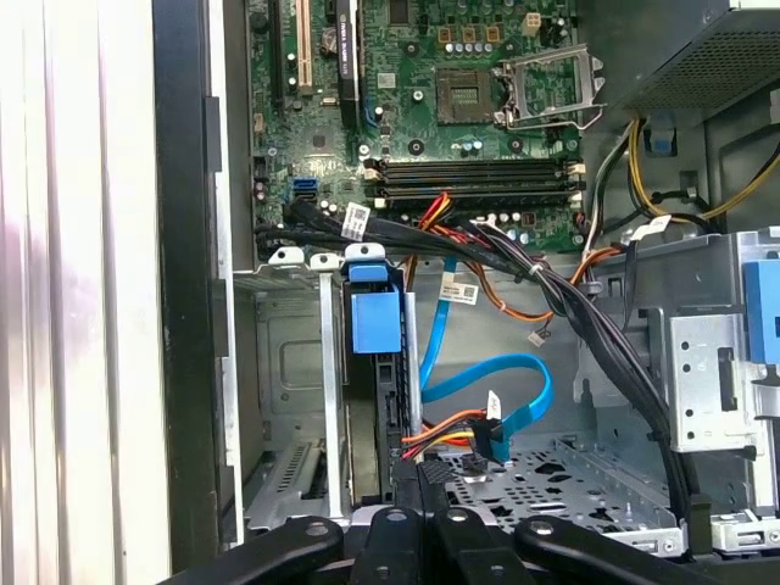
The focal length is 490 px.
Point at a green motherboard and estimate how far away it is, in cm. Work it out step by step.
Location: (429, 55)
Opposite edges: (252, 126), (570, 126)
Size in the image = 570 − 252 = 318 px
Real size ≈ 23.4 cm
Distance = focal length × real size ÷ size in the image = 490 × 23.4 ÷ 318 = 36.1 cm
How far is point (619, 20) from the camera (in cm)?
31.7
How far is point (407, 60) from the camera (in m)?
0.361
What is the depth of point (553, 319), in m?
0.372
